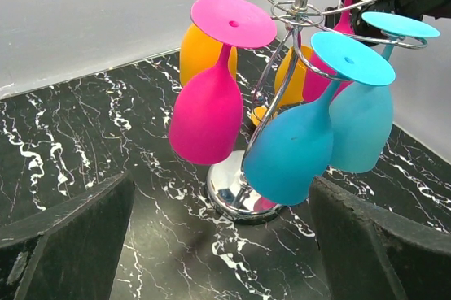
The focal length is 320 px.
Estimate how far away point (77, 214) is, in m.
0.094
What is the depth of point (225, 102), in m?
0.325
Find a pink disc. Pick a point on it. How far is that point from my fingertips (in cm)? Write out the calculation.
Where the fingertips would meet: pixel (219, 181), depth ≈ 14.9 cm
Pink disc: pixel (230, 19), depth ≈ 27.8 cm
Ahead = object depth - fingertip depth = 27.8 - 14.9 = 12.9 cm
Right of the fingertips ≈ 0.8 cm
Down from the fingertips ≈ -12.4 cm
Total distance = √(ahead² + right² + down²) = √(12.9² + 0.8² + (-12.4)²) = 17.9 cm
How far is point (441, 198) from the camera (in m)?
0.605
